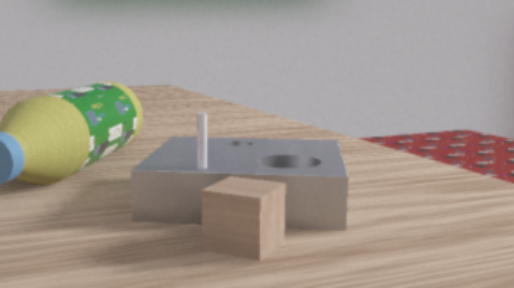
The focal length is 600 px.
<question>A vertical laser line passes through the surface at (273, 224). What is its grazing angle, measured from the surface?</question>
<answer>0 degrees</answer>
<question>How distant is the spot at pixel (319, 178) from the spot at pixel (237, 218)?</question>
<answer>5.9 cm</answer>
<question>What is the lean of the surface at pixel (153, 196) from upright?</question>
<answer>0 degrees</answer>
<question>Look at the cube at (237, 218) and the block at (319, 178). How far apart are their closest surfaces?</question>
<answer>1.0 cm</answer>
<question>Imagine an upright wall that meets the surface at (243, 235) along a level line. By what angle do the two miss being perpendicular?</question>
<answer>90 degrees</answer>
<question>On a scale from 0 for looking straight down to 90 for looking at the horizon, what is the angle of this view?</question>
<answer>79 degrees</answer>
